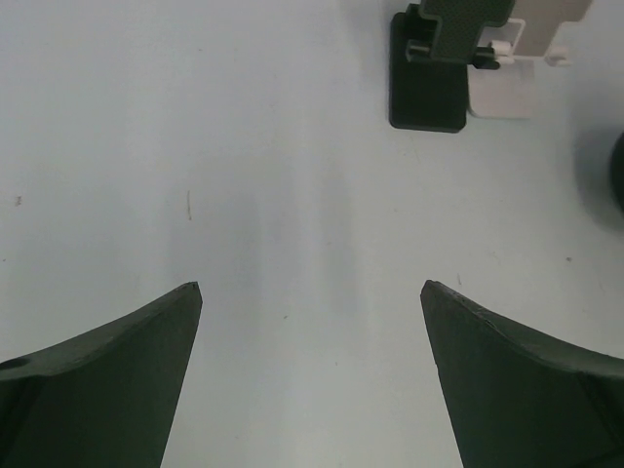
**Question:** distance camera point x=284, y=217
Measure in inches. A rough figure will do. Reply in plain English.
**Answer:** Maybe 13 inches.

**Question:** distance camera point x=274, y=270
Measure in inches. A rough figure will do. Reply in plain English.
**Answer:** Maybe 13 inches.

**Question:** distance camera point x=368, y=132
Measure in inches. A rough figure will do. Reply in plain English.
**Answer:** Maybe 14 inches.

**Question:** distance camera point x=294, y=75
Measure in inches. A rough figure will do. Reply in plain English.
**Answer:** Maybe 14 inches.

